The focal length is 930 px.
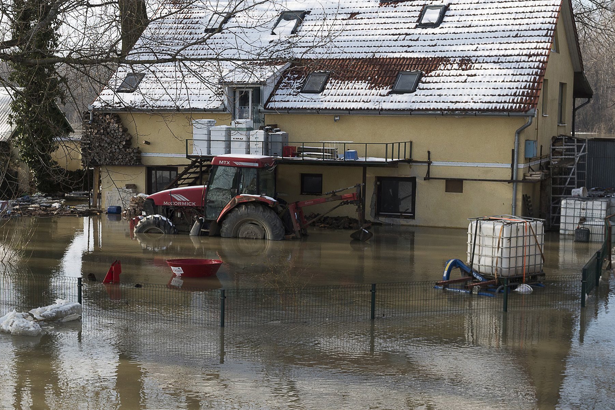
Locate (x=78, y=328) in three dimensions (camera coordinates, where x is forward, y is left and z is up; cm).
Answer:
(1377, 346, -187)

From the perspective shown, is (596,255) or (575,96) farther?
(575,96)

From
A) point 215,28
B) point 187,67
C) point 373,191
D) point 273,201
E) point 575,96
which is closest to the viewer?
point 187,67

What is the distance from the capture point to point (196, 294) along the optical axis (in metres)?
16.5

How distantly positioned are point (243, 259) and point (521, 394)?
10184 millimetres

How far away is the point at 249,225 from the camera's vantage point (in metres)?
23.8

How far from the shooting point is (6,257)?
67.0 feet

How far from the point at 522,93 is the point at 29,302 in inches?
624

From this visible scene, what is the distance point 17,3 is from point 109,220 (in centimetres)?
1313

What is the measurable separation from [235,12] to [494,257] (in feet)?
21.3

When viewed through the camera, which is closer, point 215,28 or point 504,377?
point 504,377

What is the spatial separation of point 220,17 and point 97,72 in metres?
13.8

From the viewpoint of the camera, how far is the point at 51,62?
1528cm

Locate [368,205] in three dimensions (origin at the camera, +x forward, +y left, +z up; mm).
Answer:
(27951, -1767, -9)

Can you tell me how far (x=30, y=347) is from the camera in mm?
12542

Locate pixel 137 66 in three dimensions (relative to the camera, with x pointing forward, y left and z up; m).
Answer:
(29.80, 5.52, 4.51)

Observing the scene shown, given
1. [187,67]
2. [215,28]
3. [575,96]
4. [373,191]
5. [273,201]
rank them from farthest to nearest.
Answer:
[575,96]
[373,191]
[273,201]
[215,28]
[187,67]

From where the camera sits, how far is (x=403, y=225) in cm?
2755

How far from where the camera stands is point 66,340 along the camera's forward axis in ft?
42.7

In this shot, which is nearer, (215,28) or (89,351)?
(89,351)

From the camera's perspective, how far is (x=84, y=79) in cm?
1813

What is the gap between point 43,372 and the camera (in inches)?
448

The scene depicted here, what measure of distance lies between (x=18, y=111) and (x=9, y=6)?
44.8ft
